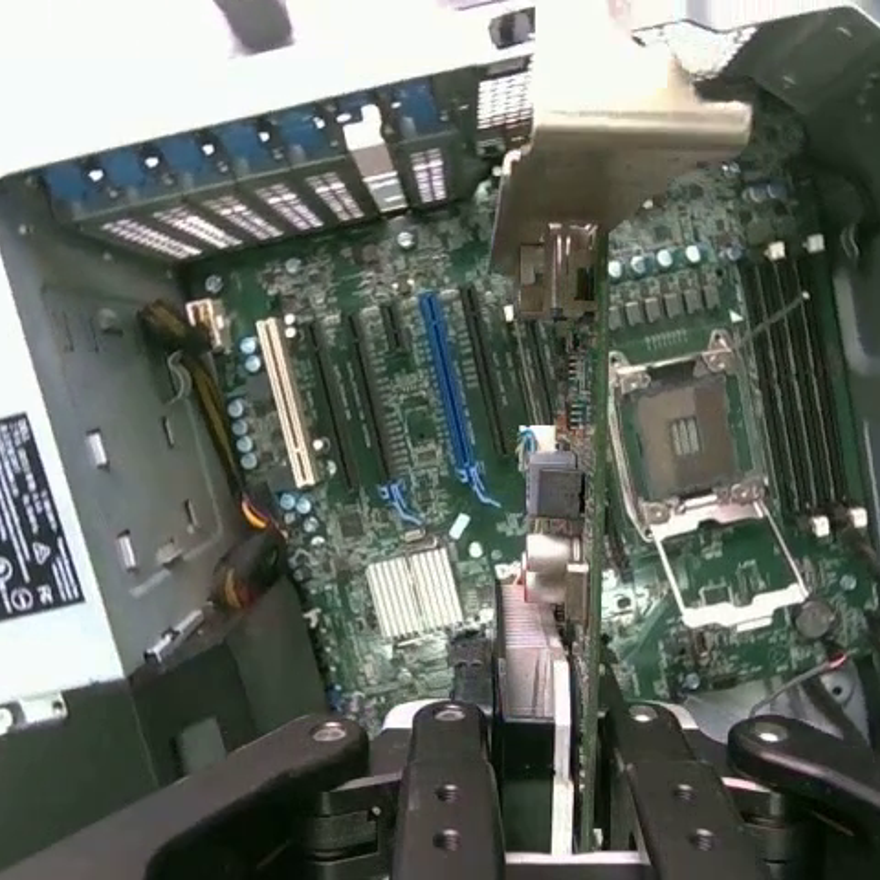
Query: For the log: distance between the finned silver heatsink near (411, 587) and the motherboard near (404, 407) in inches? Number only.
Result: 3.7
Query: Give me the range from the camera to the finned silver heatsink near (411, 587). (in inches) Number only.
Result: 15.0
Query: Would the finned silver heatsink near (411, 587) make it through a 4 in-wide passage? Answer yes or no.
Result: yes
